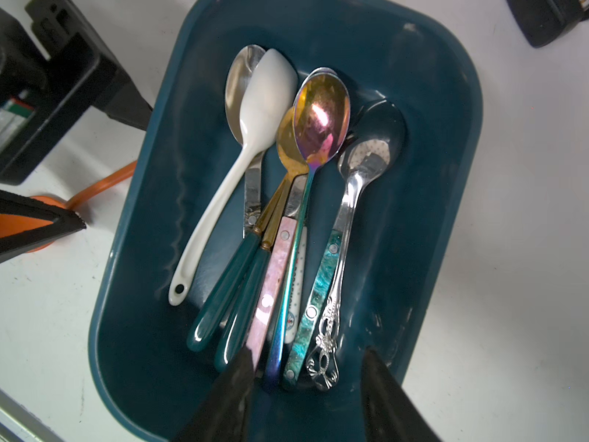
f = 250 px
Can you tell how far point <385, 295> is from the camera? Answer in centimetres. 16.8
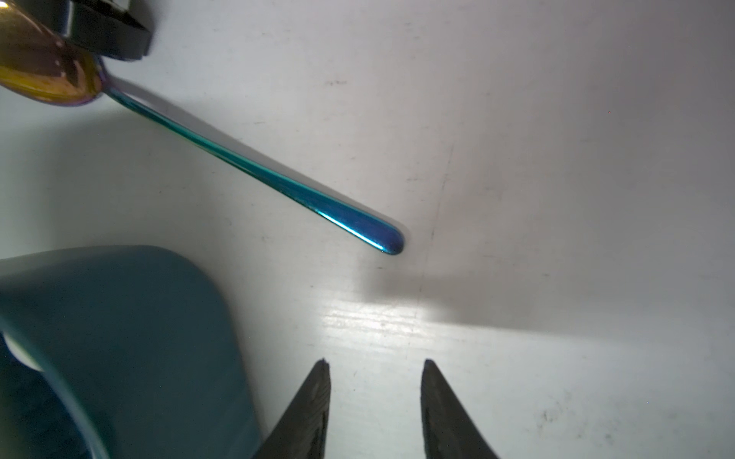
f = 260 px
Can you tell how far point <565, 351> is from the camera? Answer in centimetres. 10.2
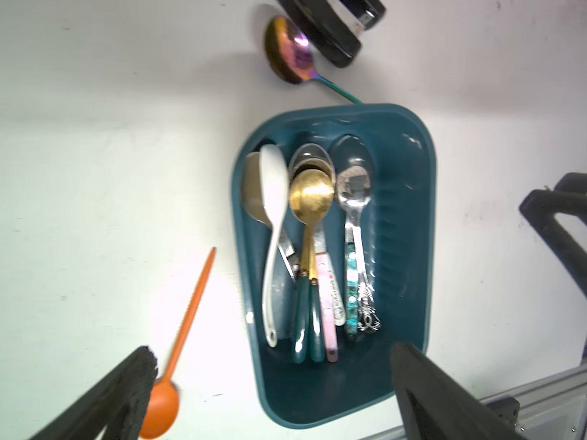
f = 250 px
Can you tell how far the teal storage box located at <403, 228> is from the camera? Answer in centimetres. 24.4
